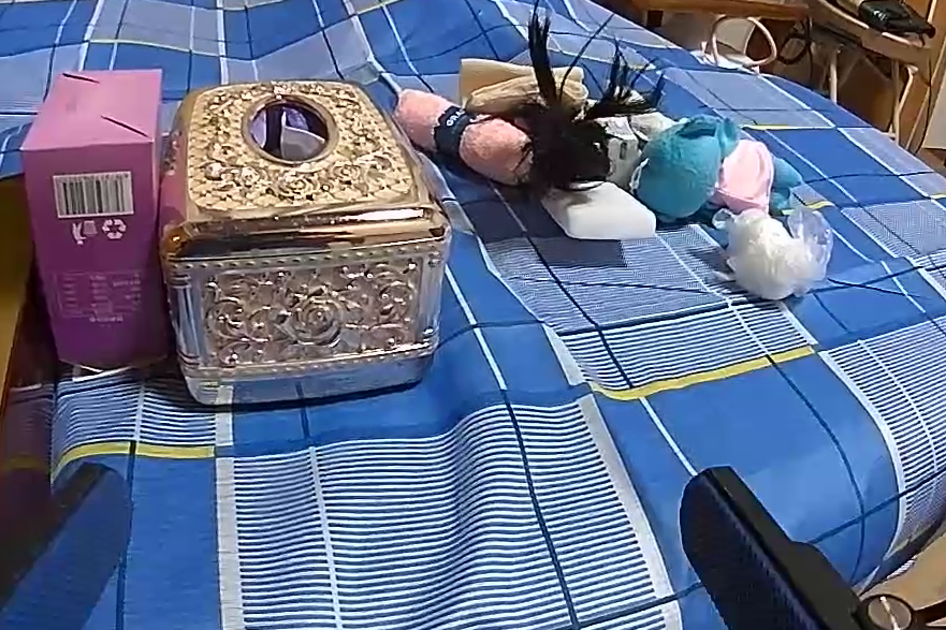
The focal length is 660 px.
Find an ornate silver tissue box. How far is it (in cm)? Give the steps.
Position in the image: (302, 242)
Endpoints: (160, 250), (449, 226)
Apparent size = √((449 − 160)² + (250 − 226)²) = 290 px
True size ≈ 11.8 cm
Depth = focal length × true size ÷ apparent size = 660 × 11.8 ÷ 290 = 26.9 cm
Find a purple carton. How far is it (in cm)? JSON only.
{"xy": [100, 220], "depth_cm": 26.6}
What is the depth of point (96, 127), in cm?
25.7
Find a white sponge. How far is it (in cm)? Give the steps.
Position in the image: (602, 209)
Endpoints: (546, 211), (650, 211)
Apparent size = 650 − 546 = 104 px
True size ≈ 6.8 cm
Depth = focal length × true size ÷ apparent size = 660 × 6.8 ÷ 104 = 43.2 cm
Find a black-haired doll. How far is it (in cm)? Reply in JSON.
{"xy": [567, 135], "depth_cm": 42.4}
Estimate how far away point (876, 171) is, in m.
0.58
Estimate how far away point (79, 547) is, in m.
0.09
